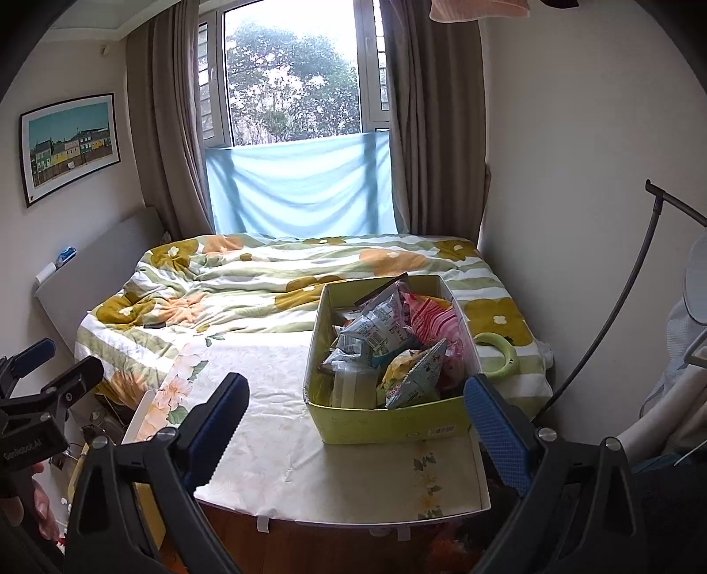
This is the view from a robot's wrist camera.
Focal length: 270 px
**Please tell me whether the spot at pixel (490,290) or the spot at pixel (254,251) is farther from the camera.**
My answer is the spot at pixel (254,251).

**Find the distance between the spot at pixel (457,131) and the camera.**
Maybe 1.20 m.

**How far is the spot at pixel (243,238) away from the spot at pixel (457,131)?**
Around 1.38 m.

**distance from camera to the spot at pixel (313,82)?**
Approximately 1.22 m.

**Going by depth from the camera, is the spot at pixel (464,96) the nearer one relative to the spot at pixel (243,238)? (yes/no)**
Yes.

